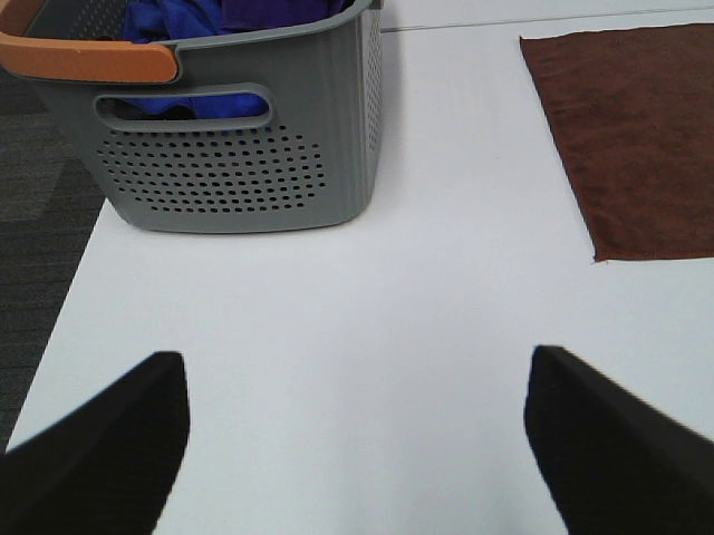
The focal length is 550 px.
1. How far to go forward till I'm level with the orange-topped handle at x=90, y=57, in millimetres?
254 mm.
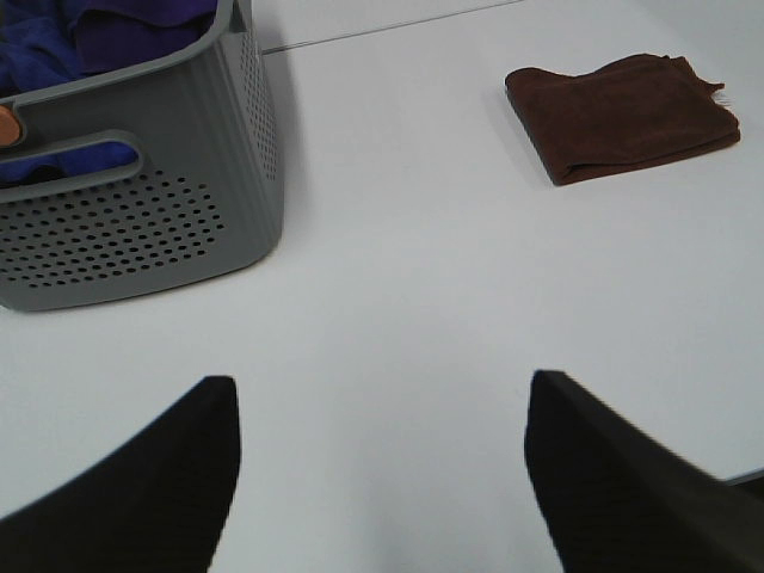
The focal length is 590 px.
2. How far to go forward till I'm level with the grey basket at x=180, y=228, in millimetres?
298 mm.
